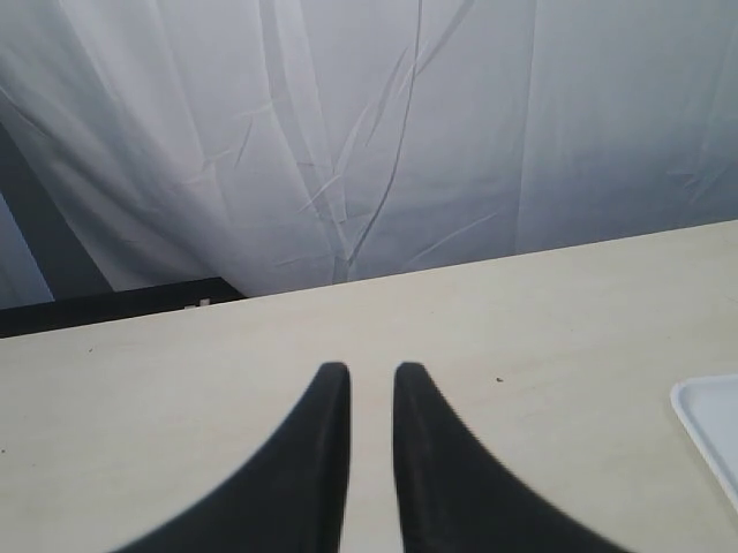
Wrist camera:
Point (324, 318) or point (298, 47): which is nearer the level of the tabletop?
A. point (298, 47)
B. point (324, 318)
B
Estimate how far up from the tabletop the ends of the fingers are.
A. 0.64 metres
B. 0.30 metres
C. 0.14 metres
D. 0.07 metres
B
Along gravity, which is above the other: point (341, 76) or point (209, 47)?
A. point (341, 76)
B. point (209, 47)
B
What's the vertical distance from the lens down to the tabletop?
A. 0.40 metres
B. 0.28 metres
A
